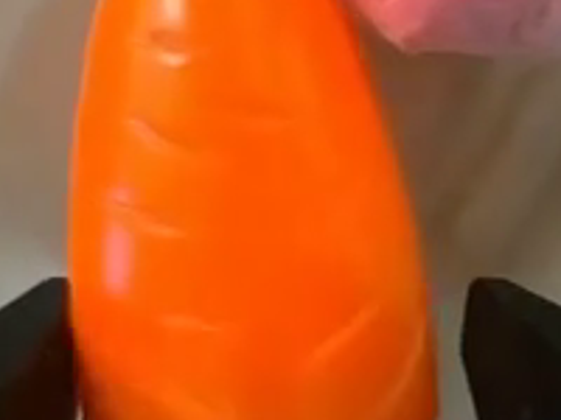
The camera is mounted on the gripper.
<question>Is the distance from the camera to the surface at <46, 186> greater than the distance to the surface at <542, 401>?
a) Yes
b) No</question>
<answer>a</answer>
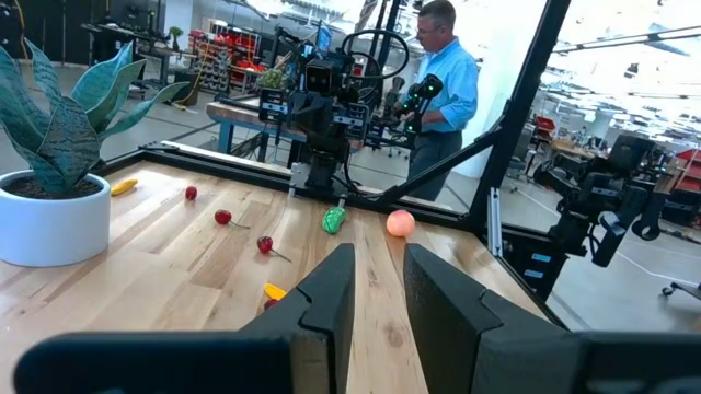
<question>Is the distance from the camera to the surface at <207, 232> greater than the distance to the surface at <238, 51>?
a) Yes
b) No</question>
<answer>b</answer>
